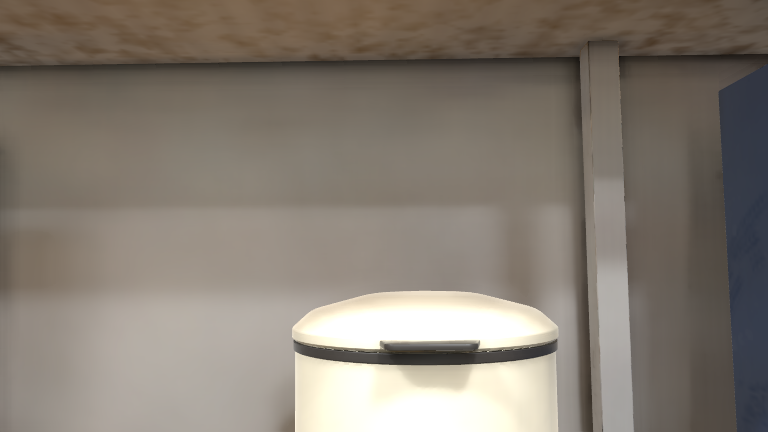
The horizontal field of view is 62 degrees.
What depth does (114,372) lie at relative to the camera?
2.911 feet

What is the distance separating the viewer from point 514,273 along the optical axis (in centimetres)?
88.7

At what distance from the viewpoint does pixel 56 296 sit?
898 mm

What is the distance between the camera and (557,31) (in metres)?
0.808

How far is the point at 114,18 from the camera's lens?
2.475ft

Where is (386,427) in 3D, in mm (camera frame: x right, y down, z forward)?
(2, 163, 490)

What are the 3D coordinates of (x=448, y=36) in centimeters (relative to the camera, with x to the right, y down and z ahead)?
(8.3, -23.2, 82.2)

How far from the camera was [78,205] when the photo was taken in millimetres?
908

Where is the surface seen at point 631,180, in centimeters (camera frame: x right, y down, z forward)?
(34.8, -5.0, 89.4)

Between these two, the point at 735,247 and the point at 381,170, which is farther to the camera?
the point at 381,170

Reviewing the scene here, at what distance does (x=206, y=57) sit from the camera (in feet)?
2.935

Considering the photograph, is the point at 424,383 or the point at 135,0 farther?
the point at 135,0

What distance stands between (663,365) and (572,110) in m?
0.374

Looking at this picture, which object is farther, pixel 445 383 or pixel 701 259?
pixel 701 259

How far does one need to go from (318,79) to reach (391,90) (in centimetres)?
10.6

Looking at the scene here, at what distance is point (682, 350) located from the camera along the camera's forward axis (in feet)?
2.864

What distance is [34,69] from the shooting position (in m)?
0.927

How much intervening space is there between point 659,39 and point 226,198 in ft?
2.054

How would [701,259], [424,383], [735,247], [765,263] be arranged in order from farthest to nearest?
[701,259] > [735,247] > [765,263] > [424,383]

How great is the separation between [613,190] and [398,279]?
309 mm

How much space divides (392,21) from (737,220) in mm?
460

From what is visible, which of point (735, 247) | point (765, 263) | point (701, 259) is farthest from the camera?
point (701, 259)

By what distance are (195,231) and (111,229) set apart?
0.120 metres
